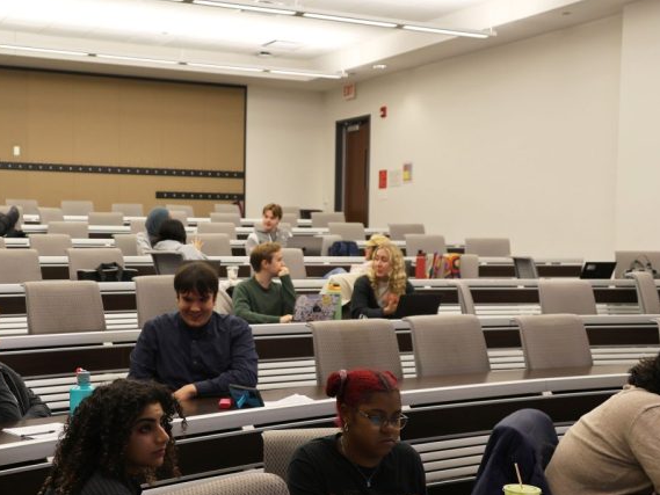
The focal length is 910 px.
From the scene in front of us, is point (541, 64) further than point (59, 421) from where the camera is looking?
Yes

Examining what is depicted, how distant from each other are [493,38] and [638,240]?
3.67m

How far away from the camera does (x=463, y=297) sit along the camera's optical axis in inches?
280

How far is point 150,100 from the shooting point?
16.8m

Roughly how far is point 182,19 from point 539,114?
5.18m

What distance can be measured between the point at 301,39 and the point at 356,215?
12.6ft

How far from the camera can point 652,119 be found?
11165 mm

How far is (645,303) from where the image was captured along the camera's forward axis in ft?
25.3

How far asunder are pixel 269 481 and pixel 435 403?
216cm

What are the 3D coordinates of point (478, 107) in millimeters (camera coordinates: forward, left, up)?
(14243, -2191, 2095)

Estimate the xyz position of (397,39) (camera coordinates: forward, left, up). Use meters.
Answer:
(14.35, -0.99, 3.15)

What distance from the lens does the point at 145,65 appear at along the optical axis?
15.2 metres

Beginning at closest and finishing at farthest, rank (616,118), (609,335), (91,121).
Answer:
(609,335) → (616,118) → (91,121)

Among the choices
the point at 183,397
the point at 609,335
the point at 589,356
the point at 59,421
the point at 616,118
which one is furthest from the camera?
the point at 616,118

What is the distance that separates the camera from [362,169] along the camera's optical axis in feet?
56.3

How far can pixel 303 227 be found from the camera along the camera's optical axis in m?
13.2

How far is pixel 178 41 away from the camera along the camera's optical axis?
14.9 metres

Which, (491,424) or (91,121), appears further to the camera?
(91,121)

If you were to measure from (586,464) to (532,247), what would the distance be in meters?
10.6

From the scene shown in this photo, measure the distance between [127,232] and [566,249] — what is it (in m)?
5.87

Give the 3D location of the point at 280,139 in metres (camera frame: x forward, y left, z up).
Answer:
(18.04, 1.00, 2.11)

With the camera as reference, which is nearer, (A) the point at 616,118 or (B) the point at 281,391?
(B) the point at 281,391

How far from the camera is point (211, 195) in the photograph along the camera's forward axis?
56.9 feet
